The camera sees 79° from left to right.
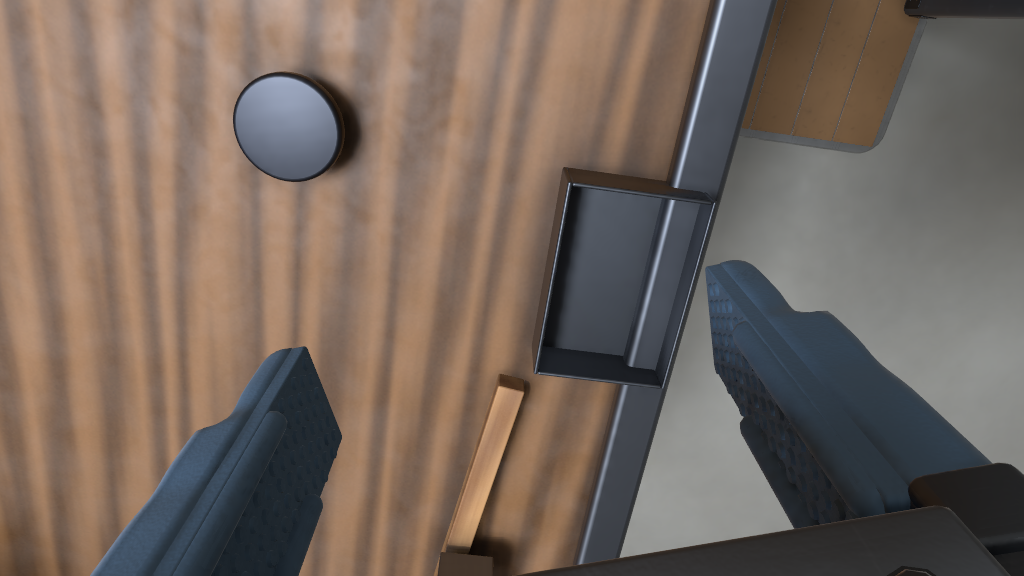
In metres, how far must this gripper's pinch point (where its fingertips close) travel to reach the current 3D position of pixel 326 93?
0.43

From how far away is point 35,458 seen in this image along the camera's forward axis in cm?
69.8

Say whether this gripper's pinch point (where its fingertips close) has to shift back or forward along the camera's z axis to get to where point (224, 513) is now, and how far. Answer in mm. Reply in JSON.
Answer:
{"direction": "back", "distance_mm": 52}

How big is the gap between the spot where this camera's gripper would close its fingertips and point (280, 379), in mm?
53

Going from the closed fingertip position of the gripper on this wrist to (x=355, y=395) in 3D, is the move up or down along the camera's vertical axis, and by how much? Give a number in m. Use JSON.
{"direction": "down", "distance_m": 0.098}

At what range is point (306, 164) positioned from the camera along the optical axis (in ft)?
1.74

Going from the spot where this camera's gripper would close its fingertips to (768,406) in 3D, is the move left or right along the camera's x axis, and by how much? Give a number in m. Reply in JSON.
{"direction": "right", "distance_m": 0.046}

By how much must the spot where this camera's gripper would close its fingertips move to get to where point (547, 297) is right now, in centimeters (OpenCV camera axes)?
(3.2, -0.8, 40.9)

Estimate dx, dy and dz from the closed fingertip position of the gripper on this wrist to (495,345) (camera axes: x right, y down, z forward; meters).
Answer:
(-0.017, 0.042, 0.490)

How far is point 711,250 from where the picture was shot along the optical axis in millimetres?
1569

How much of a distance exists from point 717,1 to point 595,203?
0.19 metres

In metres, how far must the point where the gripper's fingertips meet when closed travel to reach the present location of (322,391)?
0.05

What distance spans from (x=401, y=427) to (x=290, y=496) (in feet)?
1.88

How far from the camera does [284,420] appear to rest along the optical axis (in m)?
0.13

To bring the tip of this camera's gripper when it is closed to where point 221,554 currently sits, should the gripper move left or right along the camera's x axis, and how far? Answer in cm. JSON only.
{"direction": "left", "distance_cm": 4.6}

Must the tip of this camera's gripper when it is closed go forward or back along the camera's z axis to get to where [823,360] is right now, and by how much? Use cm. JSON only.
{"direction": "back", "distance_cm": 5.2}

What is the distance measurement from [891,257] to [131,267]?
164.4cm

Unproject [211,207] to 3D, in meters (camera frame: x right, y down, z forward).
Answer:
(-0.279, -0.075, 0.582)

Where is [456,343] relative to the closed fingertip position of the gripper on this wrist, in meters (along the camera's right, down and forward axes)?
(-0.057, 0.040, 0.489)

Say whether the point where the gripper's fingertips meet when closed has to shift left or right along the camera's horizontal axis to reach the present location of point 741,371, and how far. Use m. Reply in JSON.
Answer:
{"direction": "right", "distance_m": 0.047}
